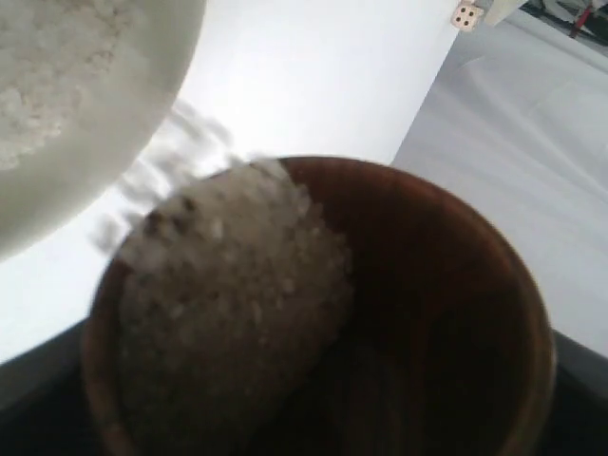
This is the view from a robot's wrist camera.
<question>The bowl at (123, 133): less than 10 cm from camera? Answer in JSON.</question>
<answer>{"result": false}</answer>
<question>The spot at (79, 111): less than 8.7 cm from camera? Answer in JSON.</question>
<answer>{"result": false}</answer>
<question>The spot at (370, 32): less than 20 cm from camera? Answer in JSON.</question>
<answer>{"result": false}</answer>
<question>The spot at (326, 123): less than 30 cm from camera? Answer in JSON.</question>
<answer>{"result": false}</answer>
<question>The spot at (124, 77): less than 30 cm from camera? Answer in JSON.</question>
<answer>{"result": true}</answer>
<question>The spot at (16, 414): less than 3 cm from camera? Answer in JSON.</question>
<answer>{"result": false}</answer>
